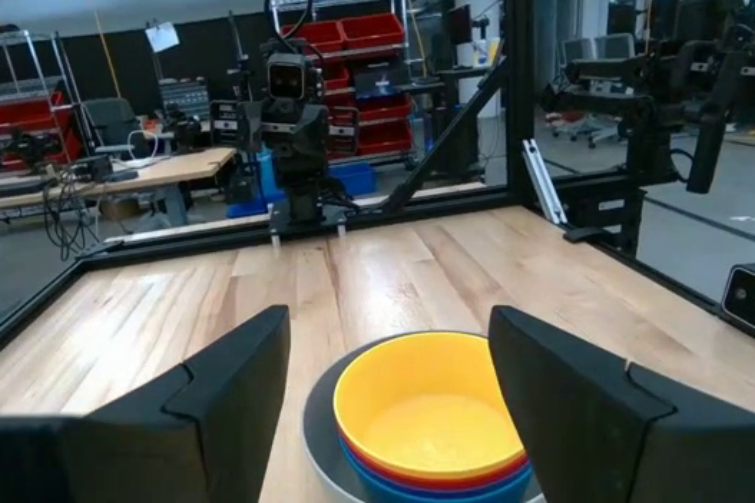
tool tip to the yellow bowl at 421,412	20.9 centimetres
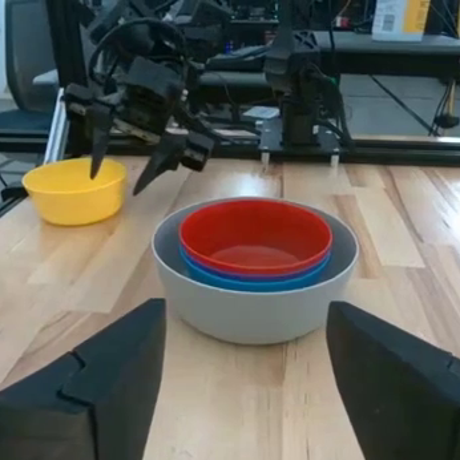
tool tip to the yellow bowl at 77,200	39.6 centimetres
